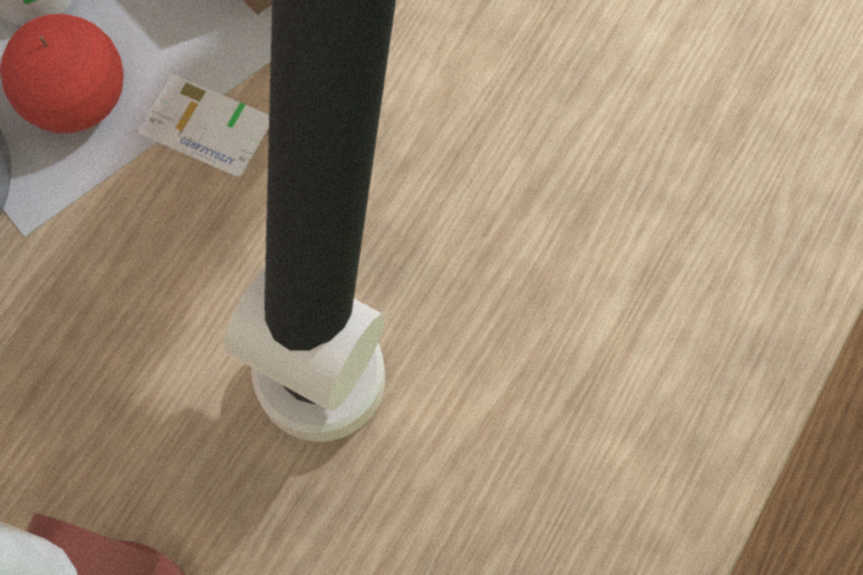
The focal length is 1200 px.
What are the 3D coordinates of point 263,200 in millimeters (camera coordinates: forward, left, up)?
(862, 121, 62)

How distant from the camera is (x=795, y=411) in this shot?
0.81 meters

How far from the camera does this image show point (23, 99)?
82.2 centimetres

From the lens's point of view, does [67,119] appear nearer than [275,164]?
No

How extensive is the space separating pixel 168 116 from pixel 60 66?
0.307ft

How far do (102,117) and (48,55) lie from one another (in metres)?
0.06

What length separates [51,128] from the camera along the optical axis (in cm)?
84.0

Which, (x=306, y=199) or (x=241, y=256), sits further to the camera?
(x=241, y=256)

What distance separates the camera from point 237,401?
32.00 inches

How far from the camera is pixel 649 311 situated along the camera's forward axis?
32.78 inches

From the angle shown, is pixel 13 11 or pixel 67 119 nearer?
pixel 67 119

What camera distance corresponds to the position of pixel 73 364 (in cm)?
82.2

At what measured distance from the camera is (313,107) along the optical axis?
51.3cm

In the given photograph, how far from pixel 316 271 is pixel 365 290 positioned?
0.22 m

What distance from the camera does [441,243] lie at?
0.85 m

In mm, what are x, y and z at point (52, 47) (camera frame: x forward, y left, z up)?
(815, 258, 164)

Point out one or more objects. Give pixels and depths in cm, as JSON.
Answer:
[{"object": "card", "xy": [205, 125], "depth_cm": 88.0}]

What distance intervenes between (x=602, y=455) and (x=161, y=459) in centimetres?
29.4
